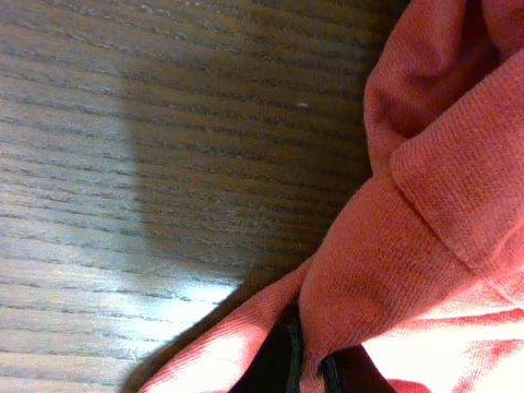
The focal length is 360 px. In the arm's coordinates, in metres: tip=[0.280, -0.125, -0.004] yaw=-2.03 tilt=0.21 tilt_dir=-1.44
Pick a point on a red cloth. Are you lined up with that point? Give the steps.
Red cloth: at (485, 257)
Spot straight below the gripper: (303, 303)
Gap right in the picture ≈ 0.041 m
Gap up in the picture ≈ 0.023 m
Picture right, in the arm's axes = (cos(yaw), sin(yaw)) = (cos(-2.03), sin(-2.03)) = (-0.443, -0.896)
Picture up, in the arm's axes = (-sin(yaw), cos(yaw)) = (0.896, -0.443)
Move = gap right · picture right + gap up · picture up = 0.041 · (-0.443, -0.896) + 0.023 · (0.896, -0.443) = (0.002, -0.047) m
New position = tip + move = (0.280, -0.125) + (0.002, -0.047) = (0.282, -0.172) m
Distance to move = √(0.002² + (-0.047)²) = 0.047 m
Lined up (within 0.02 m)? 0.047 ≥ 0.02, so no
